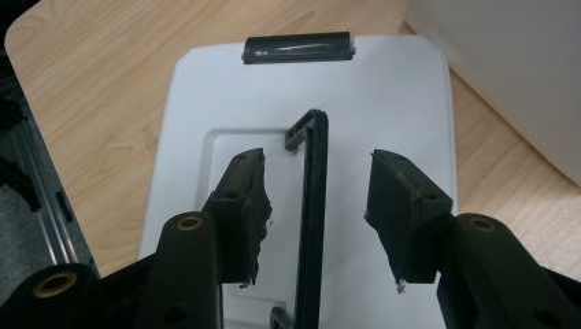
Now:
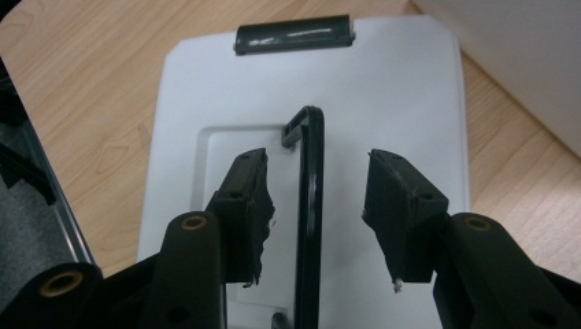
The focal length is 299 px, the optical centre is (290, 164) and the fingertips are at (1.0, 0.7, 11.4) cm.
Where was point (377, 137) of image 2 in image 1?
[374, 142]
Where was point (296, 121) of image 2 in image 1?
[301, 124]
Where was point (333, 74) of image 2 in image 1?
[334, 84]
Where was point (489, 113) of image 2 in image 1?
[475, 125]
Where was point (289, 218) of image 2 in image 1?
[292, 217]
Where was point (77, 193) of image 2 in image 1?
[78, 191]
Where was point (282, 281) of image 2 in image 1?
[283, 278]
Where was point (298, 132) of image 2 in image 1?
[302, 134]
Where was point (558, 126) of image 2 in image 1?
[536, 138]
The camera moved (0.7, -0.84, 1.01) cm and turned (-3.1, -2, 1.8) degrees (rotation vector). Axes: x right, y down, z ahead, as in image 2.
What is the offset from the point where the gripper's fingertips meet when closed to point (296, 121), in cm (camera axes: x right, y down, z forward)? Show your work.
Same point in image 1: (301, 124)
Lens distortion: small
Corrected for the turn = (301, 124) rotated by (3.1, 2, -1.8) degrees = (310, 107)
Shift in x = 310 − 296 = 14 px
Pixels from centre = 310 − 290 = 20 px
Depth = (focal length × move right − pixels from centre × move ahead) / shift = (299 × 0.7 − 20 × 1.01) / 14 = (209.3 − 20.2) / 14 = 189.1 / 14 = 13.5 cm
Right of the camera = (x − centre x) × depth / focal length = (296 − 290) × 13.5 / 299 = 0.3 cm
Down from the camera = (y − centre y) × depth / focal length = (121 − 164) × 13.5 / 299 = -1.9 cm
From the fingertips = (right, down, depth) − fingertips = (0.3, -1.9, 13.5) − (1.0, 0.7, 11.4) = (-0.7, -2.6, 2.1) cm
Between the fingers? no
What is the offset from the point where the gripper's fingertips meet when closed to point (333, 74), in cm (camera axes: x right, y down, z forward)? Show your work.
Same point in image 1: (334, 84)
Lens distortion: small
Corrected for the turn = (334, 84) rotated by (3.1, 2, -1.8) degrees = (343, 64)
Shift in x = 343 − 333 = 10 px
Pixels from centre = 343 − 290 = 53 px
Depth = (focal length × move right − pixels from centre × move ahead) / shift = (299 × 0.7 − 53 × 1.01) / 10 = (209.3 − 53.53) / 10 = 155.77 / 10 = 15.6 cm
Right of the camera = (x − centre x) × depth / focal length = (333 − 290) × 15.6 / 299 = 2.2 cm
Down from the camera = (y − centre y) × depth / focal length = (74 − 164) × 15.6 / 299 = -4.7 cm
From the fingertips = (right, down, depth) − fingertips = (2.2, -4.7, 15.6) − (1.0, 0.7, 11.4) = (1.2, -5.4, 4.2) cm
Between the fingers? no
